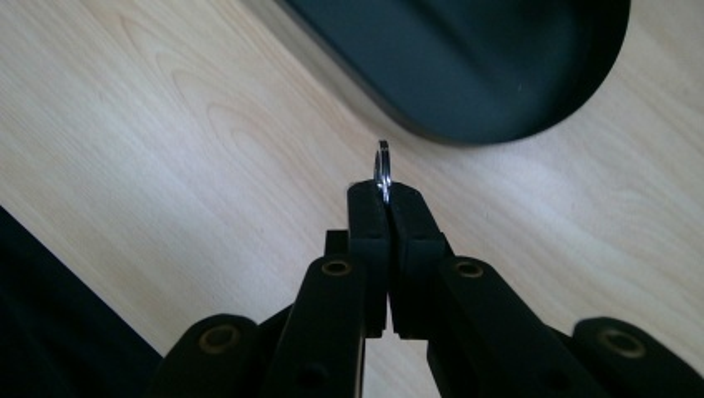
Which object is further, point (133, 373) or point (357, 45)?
point (133, 373)

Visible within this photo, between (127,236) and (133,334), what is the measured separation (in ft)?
0.222

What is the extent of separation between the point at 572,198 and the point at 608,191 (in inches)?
0.96

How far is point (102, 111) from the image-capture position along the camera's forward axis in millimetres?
226

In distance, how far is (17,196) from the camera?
8.98 inches

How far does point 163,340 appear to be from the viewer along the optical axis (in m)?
0.234

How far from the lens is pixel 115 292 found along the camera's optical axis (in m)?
0.232

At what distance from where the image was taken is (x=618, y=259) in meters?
0.235

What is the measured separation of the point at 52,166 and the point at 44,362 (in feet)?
0.436

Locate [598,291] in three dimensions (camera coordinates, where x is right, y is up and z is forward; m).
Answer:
(0.163, -0.061, 0.236)

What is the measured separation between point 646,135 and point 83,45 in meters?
0.361

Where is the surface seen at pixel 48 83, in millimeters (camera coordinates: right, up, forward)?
(-190, 72, 225)

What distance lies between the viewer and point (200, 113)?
0.743 feet

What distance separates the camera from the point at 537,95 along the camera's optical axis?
0.226m

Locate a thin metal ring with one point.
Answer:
(382,168)

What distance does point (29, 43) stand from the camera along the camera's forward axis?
0.732 ft
